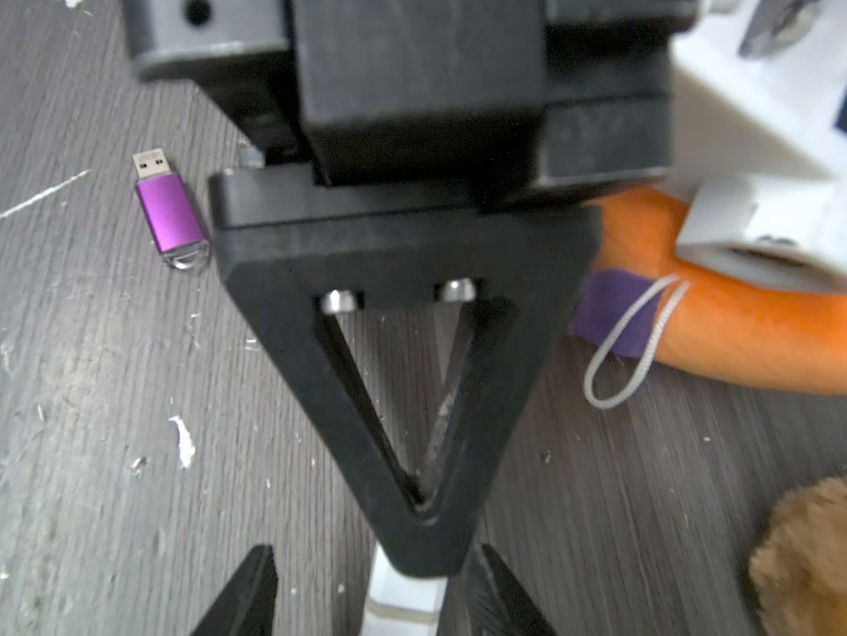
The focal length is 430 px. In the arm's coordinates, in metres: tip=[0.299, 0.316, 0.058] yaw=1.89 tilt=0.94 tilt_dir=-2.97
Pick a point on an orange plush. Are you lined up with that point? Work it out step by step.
Orange plush: at (817, 343)
Spot straight below the gripper: (382, 564)
Error right in the image ≈ 0.111 m
Error up in the image ≈ 0.048 m
Image right, in the arm's axes = (cos(yaw), sin(yaw)) = (cos(1.89), sin(1.89)) = (-0.314, 0.949)
Image up, in the arm's axes = (-sin(yaw), cos(yaw)) = (-0.949, -0.314)
Move = error right * image right + error up * image up = 0.111 * (-0.314, 0.949) + 0.048 * (-0.949, -0.314) = (-0.080, 0.090) m
Target = tip + move = (0.299, 0.316) + (-0.080, 0.090) = (0.219, 0.406) m
Length of the move = sqrt((-0.080)^2 + 0.090^2) = 0.120 m
Lined up (within 0.02 m)? 0.120 >= 0.02, so no
